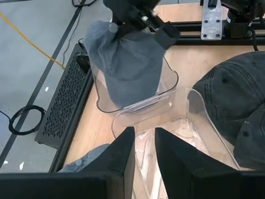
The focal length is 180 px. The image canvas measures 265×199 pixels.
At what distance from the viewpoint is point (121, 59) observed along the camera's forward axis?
35.4 cm

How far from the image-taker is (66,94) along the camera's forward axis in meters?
0.882

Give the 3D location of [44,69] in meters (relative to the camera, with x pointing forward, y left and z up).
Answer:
(1.903, 0.952, 0.327)

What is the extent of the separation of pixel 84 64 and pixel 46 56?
1.701 m

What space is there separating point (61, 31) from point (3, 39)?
97.4cm

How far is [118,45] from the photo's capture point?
1.139 ft

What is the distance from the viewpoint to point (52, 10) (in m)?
2.432

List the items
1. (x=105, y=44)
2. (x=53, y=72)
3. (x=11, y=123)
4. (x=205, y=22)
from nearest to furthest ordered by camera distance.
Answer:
(x=105, y=44), (x=205, y=22), (x=11, y=123), (x=53, y=72)

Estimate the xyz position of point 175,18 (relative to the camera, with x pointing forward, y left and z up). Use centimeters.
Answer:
(56.4, -13.3, 25.3)

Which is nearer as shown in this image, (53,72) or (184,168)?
(184,168)

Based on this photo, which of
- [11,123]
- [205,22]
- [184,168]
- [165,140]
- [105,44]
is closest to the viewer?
[184,168]

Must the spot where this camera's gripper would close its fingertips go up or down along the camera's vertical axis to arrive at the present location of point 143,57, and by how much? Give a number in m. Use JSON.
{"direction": "up", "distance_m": 0.100}

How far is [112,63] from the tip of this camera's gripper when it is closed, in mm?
263

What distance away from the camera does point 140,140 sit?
410mm

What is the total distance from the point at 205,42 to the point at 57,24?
2242 mm

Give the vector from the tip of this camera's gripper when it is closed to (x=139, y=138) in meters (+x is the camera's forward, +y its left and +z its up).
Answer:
(0.303, -0.010, -0.070)

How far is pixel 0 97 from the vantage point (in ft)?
6.135

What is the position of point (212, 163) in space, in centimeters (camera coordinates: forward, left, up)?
(6.2, -2.8, -2.2)

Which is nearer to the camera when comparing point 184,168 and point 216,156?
point 184,168

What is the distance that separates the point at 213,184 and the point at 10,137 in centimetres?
194.3

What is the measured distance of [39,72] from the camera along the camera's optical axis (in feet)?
6.239

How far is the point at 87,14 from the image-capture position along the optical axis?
217.2cm

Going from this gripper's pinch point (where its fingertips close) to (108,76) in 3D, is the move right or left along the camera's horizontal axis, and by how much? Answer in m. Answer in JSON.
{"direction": "left", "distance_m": 0.055}

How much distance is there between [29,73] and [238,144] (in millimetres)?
2133

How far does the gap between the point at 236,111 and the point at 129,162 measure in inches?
13.10

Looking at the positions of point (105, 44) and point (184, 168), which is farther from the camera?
point (105, 44)

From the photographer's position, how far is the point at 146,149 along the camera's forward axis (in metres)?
0.398
